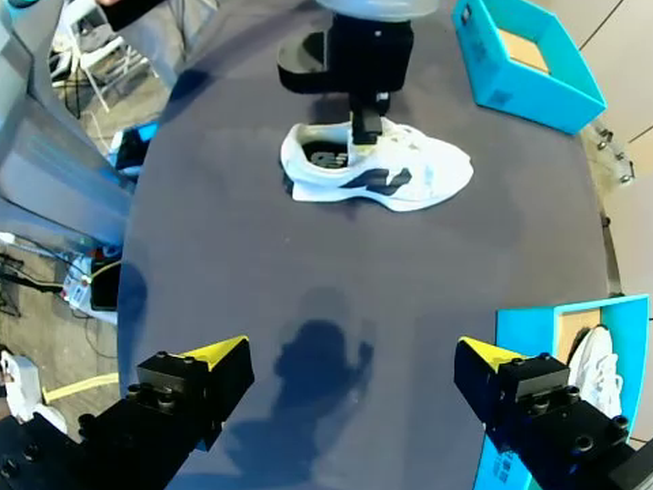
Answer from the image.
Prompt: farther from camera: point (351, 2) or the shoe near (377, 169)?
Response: the shoe near (377, 169)

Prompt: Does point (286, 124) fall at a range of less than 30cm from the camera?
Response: no

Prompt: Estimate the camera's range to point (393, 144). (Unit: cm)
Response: 36.1cm

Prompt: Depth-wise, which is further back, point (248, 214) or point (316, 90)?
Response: point (248, 214)

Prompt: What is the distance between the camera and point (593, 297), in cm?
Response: 39.5cm

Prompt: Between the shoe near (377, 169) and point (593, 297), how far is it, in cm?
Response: 53.4cm

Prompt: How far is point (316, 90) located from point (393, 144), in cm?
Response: 16.8cm

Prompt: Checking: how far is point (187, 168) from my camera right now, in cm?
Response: 45.0cm

